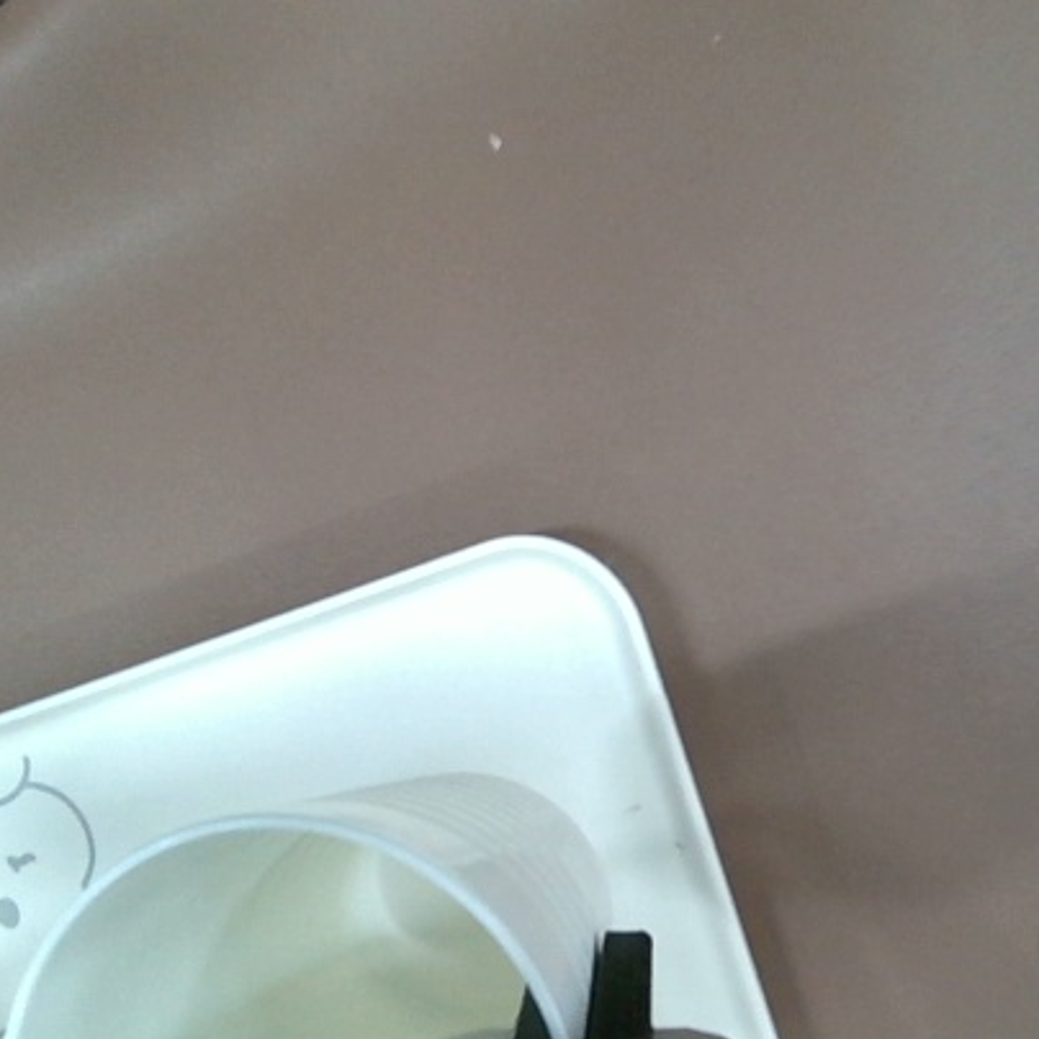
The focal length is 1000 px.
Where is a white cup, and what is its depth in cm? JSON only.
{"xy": [340, 932], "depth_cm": 19.4}
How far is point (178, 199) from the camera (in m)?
0.289
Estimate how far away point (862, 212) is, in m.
0.258
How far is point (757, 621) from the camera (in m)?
0.268
